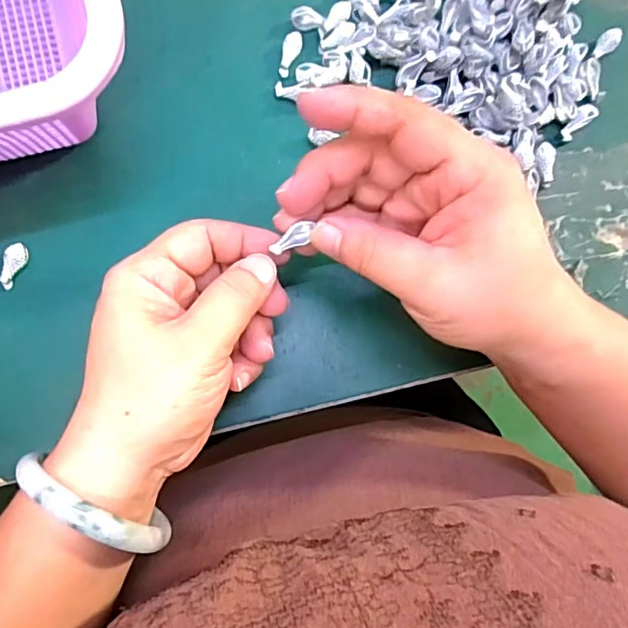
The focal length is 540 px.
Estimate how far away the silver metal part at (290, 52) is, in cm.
28.4
